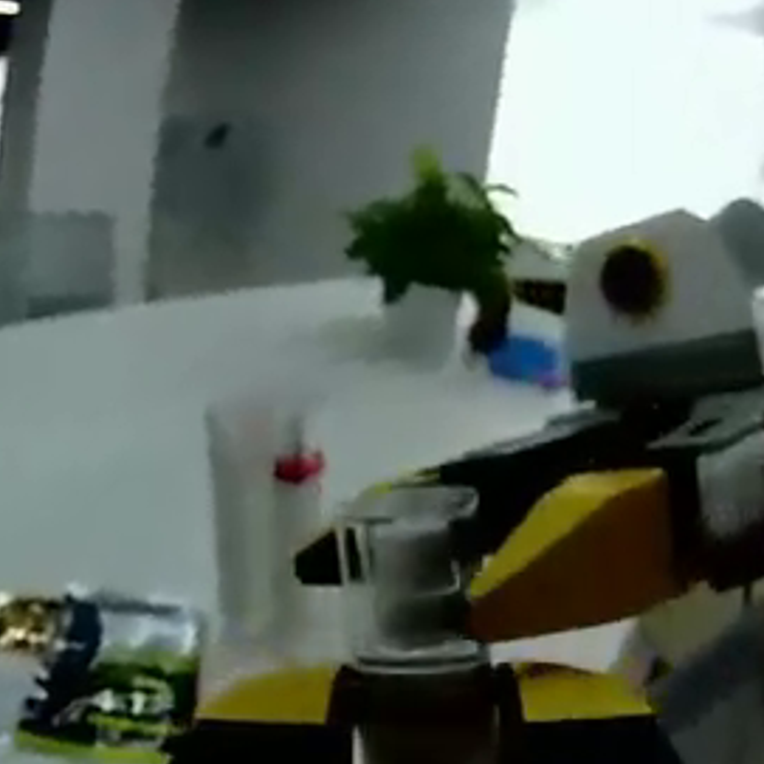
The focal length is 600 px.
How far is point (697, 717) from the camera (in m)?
0.279
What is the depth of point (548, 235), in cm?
244.9
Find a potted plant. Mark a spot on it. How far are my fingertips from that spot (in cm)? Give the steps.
Where the fingertips would meet: at (394, 640), depth ≈ 12.4 cm
Potted plant: at (438, 238), depth ≈ 109.6 cm
Forward = object depth - fingertip depth = 109.6 - 12.4 = 97.2 cm
Right of the fingertips ≈ 6.4 cm
Down from the fingertips ≈ -37.2 cm
Total distance = √(forward² + right² + down²) = √(97.2² + 6.4² + (-37.2)²) = 104.3 cm
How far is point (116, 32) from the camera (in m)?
2.134
